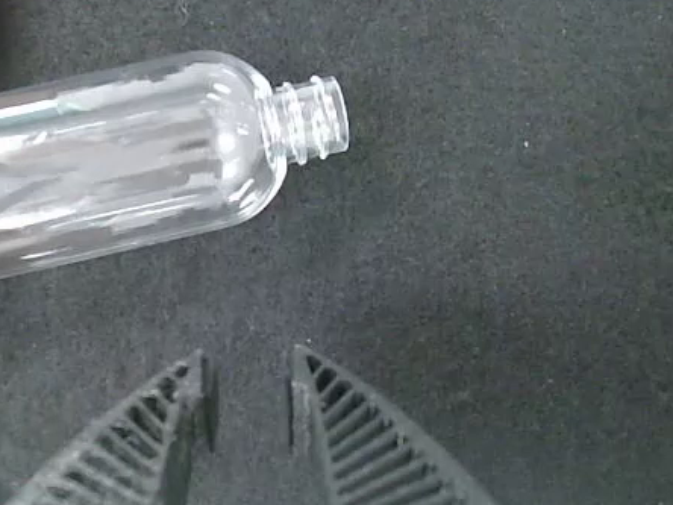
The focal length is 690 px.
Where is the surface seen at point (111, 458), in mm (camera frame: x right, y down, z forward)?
(-33, 30, 98)

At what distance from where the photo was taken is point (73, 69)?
0.633 feet

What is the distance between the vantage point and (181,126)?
152mm

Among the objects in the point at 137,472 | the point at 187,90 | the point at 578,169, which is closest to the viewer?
the point at 137,472

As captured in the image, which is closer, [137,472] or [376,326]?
[137,472]

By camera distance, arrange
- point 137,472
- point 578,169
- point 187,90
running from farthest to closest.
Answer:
point 578,169
point 187,90
point 137,472

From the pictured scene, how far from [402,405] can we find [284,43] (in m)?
0.11

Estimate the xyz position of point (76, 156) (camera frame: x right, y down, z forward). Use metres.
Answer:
(-0.057, -0.021, 0.148)

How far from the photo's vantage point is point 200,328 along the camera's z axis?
7.02 inches

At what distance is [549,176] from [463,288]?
4.1cm

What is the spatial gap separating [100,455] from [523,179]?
140mm

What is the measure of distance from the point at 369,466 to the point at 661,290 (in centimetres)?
12.4

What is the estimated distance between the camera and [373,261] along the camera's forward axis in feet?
0.61

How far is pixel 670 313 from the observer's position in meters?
0.19

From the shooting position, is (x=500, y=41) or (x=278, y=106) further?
(x=500, y=41)

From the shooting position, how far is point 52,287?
7.02 inches

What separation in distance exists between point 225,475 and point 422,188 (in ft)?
0.30

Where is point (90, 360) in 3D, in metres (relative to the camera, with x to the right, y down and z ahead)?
(-0.064, 0.028, 0.174)

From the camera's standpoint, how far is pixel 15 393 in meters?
0.17

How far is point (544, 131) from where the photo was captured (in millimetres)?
200

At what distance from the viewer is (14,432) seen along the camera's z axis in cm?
16.9

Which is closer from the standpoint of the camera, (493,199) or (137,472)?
(137,472)

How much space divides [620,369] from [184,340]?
0.376ft
